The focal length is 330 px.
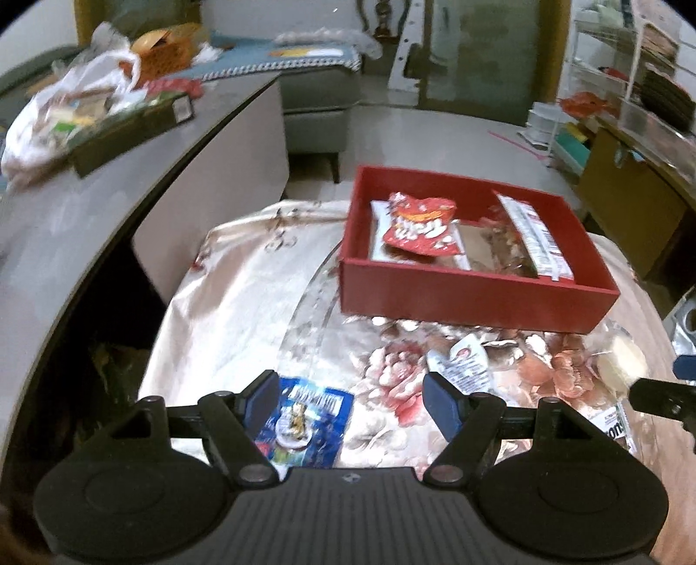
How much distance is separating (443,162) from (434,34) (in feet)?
3.126

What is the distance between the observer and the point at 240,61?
0.688 m

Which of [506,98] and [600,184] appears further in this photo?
[506,98]

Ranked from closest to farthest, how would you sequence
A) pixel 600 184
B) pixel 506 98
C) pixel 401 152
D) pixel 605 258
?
pixel 605 258 → pixel 600 184 → pixel 401 152 → pixel 506 98

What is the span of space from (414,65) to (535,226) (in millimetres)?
2022

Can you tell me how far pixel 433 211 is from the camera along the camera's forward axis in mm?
318

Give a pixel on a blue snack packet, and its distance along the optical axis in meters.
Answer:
(303,417), 0.224 meters

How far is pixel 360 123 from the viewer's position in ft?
4.462

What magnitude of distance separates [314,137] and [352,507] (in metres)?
0.904

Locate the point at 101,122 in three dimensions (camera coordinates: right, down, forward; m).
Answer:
(-0.349, -0.251, 0.298)

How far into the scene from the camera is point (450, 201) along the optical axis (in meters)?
0.335

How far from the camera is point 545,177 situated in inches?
42.81

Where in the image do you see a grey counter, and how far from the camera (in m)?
[87, 208], 0.231 m

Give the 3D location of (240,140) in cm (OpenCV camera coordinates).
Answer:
(-17.2, -25.4, 44.4)

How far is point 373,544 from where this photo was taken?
0.041 m

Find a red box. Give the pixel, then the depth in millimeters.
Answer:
(475, 300), 265 millimeters

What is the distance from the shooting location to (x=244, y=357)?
0.887 feet

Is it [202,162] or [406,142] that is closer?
[202,162]

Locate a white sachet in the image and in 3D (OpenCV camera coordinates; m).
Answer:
(463, 365), at (0.093, 0.052, 0.250)

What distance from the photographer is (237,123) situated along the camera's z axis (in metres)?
0.420

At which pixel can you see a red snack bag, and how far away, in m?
[418,226], 0.313 m

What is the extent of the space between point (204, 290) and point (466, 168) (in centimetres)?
108.5
